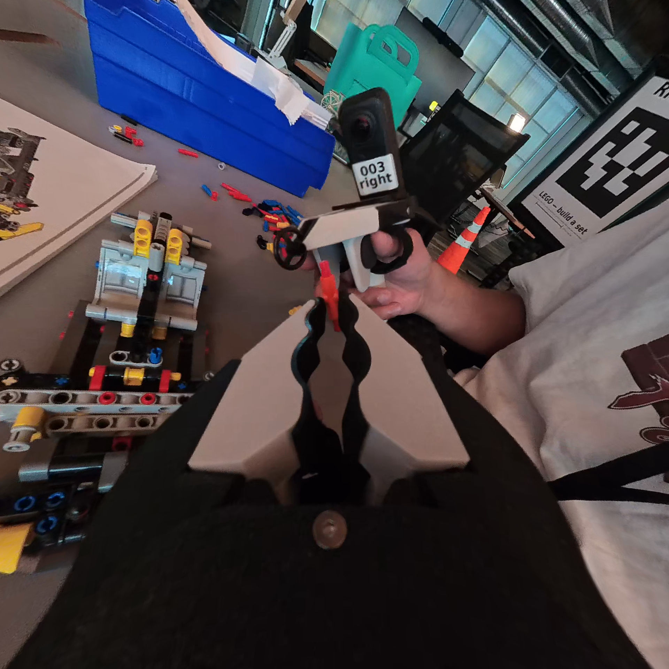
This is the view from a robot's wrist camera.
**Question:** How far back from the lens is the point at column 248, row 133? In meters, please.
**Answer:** 0.37 meters.

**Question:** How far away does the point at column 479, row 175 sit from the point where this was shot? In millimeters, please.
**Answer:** The camera is 1049 millimeters from the point at column 479, row 175.

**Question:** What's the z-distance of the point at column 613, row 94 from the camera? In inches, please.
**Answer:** Estimated at 170 inches.

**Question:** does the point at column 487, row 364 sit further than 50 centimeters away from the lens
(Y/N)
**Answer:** N

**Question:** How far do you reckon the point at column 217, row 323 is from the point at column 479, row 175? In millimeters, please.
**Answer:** Estimated: 1194 millimeters.

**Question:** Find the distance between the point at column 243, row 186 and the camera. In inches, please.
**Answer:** Maybe 15 inches.

